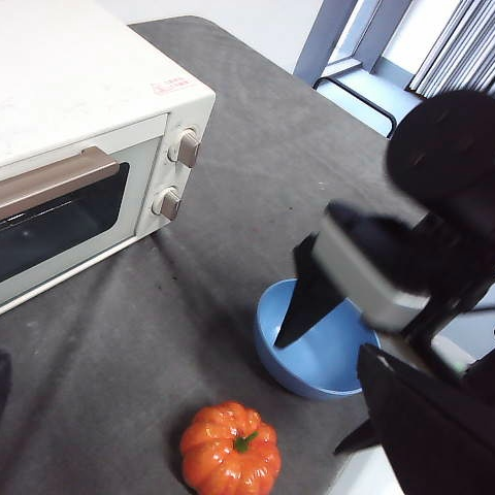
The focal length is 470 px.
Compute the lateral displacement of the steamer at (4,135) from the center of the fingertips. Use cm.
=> Left: 12.6 cm.
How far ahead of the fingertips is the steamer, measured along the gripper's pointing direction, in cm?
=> About 22.4 cm.
